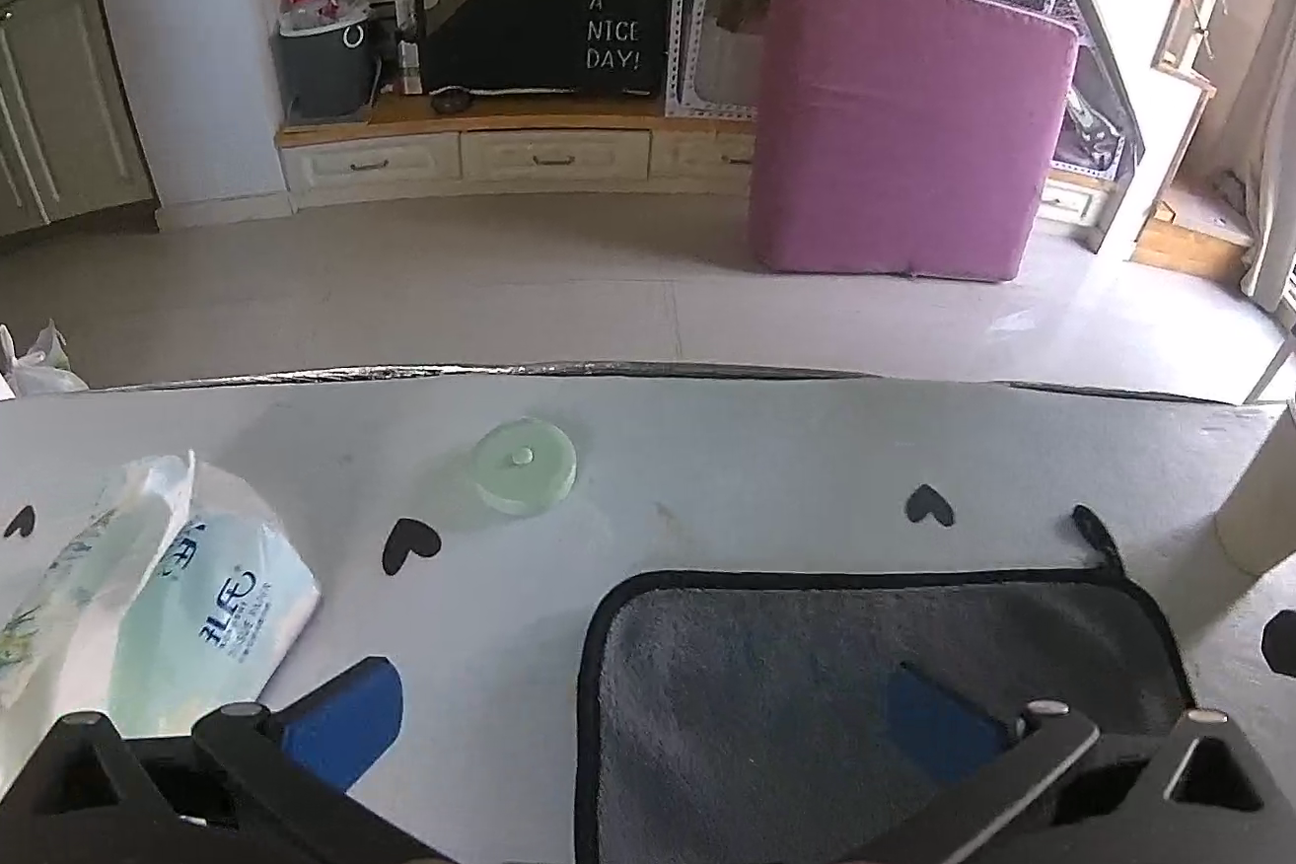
- Which direction, right or left, would you tug the paper cup to get it farther from the middle of the image?
- Right
- Which way should the wrist camera pan, right or left, to bring the paper cup to the middle of the image?
- Right
